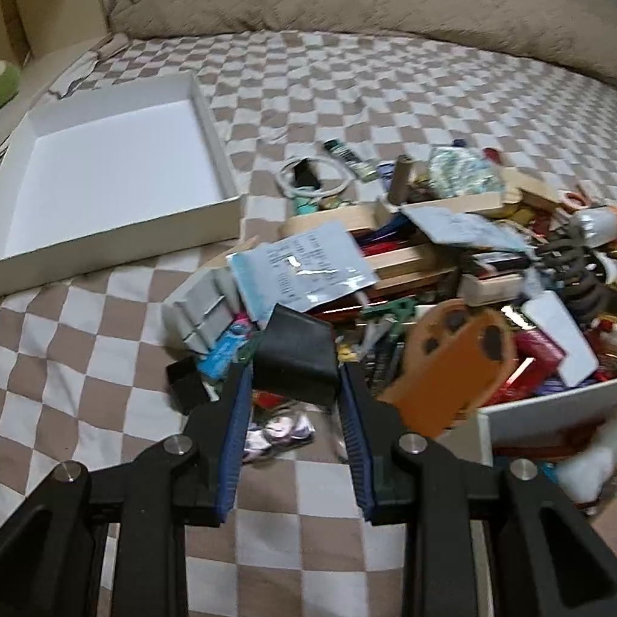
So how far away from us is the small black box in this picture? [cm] The depth of the small black box is 11.9cm.
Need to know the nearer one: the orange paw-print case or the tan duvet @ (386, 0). In the depth comparison of the orange paw-print case and the tan duvet, the closer one is the orange paw-print case.
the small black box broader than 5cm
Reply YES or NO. NO
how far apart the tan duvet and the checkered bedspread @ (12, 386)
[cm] In the real scene, the tan duvet and the checkered bedspread are separated by 99.1cm, point to point.
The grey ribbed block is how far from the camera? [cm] The grey ribbed block has a depth from the camera of 26.5cm.
